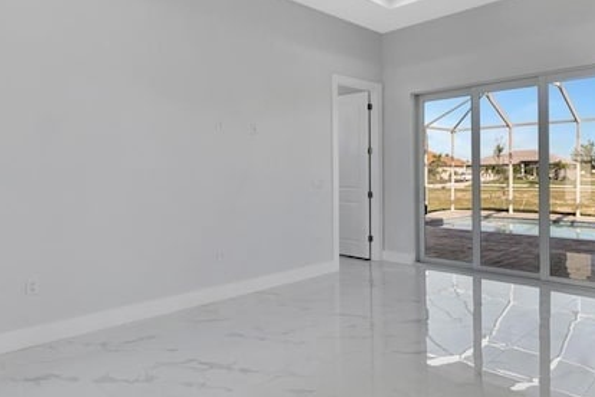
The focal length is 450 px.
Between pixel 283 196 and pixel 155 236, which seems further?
pixel 283 196

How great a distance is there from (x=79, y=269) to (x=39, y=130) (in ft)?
3.57

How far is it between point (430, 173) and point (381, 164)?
0.70 metres

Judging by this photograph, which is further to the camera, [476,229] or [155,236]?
[476,229]

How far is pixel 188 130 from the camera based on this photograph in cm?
435

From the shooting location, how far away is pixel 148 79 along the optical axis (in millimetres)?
4085

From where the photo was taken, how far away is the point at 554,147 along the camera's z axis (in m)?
4.51

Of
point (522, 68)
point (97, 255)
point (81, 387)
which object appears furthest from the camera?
point (522, 68)

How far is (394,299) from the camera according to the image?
14.2 ft

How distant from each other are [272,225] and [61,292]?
202 centimetres

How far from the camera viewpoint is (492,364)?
2.80m

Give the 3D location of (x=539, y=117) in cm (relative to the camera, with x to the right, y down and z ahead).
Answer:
(265, -89, 459)

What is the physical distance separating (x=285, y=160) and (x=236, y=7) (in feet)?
5.41

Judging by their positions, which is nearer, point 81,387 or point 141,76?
point 81,387

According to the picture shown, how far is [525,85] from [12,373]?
5.16m

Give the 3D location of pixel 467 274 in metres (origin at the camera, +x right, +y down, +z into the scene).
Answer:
(2.04, 0.90, 5.21)

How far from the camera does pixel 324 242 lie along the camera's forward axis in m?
5.54

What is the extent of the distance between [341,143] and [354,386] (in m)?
4.38

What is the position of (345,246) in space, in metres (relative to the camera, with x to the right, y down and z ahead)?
(0.73, 0.70, 6.63)

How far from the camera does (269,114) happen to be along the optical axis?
16.2 ft

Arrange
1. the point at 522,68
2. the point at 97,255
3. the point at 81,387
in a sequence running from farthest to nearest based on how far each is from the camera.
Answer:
the point at 522,68 → the point at 97,255 → the point at 81,387

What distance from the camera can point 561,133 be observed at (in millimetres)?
4449

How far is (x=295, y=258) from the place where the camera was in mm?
5246
